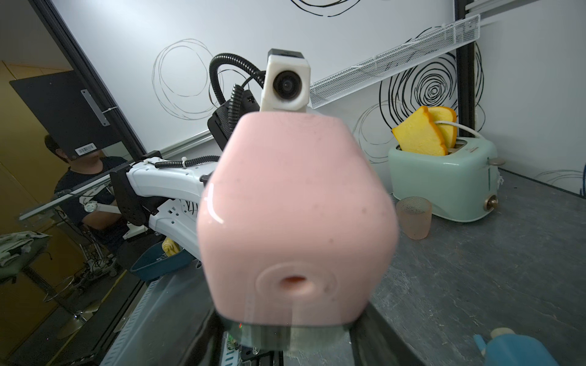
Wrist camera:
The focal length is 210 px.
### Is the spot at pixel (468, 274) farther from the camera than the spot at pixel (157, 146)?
no

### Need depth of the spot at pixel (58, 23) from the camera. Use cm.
50.7

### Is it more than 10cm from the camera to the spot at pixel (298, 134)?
no

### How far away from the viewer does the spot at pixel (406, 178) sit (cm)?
56.3

